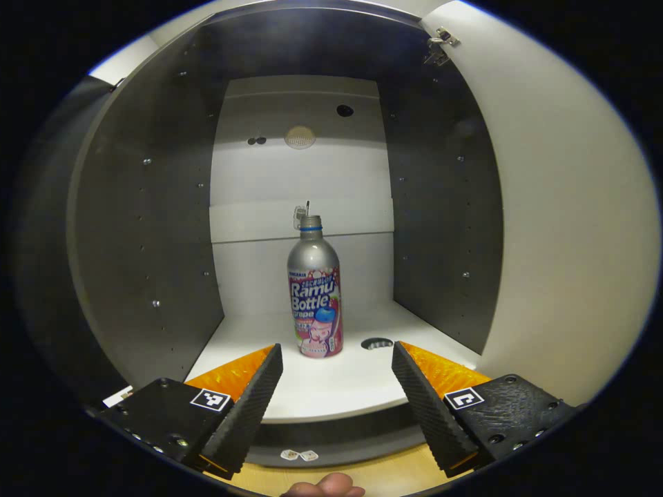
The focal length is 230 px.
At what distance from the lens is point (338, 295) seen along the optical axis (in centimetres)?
23.9

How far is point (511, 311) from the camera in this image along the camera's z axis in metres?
0.151

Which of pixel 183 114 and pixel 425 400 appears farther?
pixel 183 114

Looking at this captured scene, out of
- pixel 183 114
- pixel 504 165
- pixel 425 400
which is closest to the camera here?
pixel 425 400

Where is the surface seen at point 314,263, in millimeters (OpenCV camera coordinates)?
(-17, 17, 221)

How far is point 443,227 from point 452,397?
0.247 m

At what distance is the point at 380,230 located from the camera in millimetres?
398

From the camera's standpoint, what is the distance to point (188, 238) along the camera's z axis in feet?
0.839

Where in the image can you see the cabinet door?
(565, 228)

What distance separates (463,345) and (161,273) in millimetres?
366

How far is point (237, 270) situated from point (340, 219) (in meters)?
0.205

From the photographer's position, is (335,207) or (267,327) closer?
(267,327)

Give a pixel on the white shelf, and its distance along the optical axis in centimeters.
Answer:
(330, 390), 17.4 centimeters

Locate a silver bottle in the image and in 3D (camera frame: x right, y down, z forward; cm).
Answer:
(315, 297), at (-1.7, 5.8, 22.6)

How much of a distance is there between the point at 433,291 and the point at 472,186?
17.7cm

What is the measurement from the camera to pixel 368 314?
0.364m

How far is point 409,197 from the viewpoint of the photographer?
34.1cm

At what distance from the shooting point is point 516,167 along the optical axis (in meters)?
0.133

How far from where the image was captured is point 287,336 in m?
0.295

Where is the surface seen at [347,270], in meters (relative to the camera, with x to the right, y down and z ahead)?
(0.029, 0.046, 0.393)

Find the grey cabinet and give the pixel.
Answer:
(143, 228)
